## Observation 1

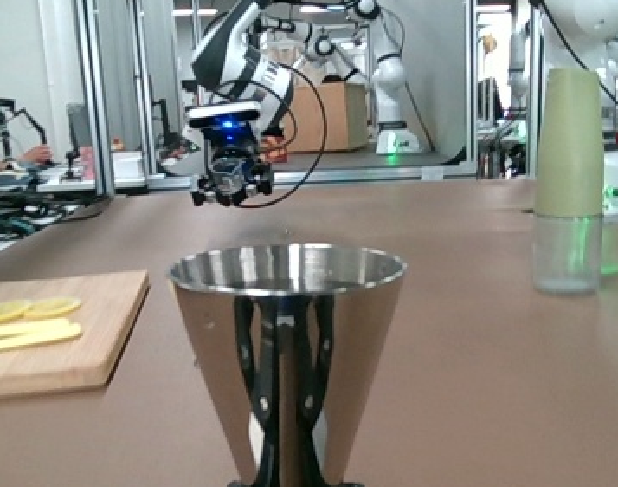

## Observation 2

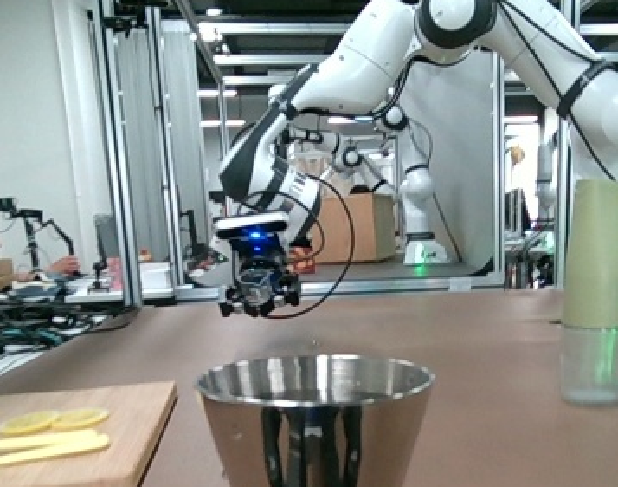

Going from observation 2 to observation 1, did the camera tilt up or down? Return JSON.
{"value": "down"}
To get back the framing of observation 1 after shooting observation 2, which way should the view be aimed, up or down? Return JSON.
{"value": "down"}
